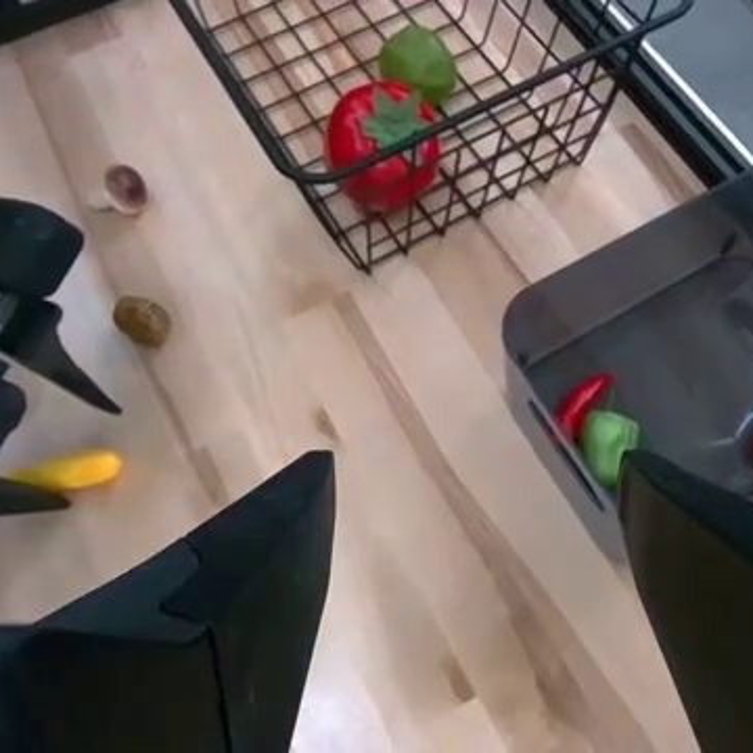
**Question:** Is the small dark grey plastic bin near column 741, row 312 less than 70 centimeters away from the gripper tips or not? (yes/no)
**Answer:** yes

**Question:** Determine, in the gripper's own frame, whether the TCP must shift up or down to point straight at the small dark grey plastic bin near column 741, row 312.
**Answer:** down

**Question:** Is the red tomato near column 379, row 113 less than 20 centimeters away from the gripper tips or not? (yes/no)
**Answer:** no

